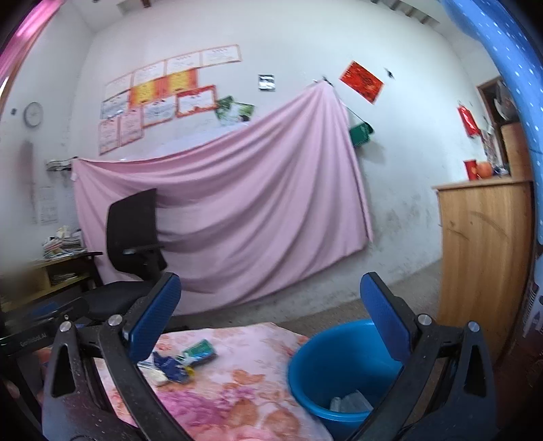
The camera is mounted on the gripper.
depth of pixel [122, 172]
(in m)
1.06 m

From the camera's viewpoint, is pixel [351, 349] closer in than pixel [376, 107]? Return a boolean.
True

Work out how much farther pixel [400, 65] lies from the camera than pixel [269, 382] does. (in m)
1.11 m

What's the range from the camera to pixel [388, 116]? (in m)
1.32 m

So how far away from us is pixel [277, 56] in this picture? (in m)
1.23 m

